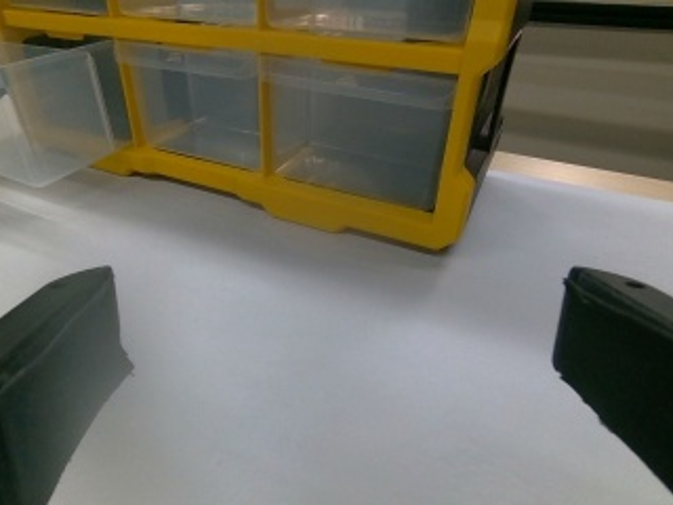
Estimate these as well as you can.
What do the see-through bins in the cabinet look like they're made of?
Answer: Clear plastic
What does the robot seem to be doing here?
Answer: It may be working with the small drawer unit, perhaps opening or closing a drawer, though its gripper is holding nothing right now.
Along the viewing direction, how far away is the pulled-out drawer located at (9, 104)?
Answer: approx. 26 centimetres
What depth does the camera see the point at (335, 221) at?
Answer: approx. 30 centimetres
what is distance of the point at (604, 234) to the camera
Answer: approx. 32 centimetres
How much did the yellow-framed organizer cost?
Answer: The photo doesn't show a price, so I can't tell.
